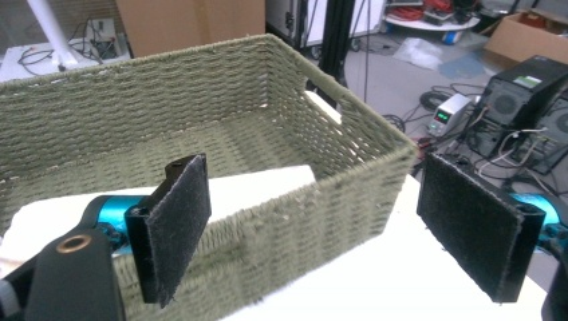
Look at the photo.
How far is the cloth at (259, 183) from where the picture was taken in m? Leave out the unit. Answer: 0.32
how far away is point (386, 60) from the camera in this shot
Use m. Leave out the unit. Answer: 2.12
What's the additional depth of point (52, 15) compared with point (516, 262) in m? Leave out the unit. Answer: 1.46
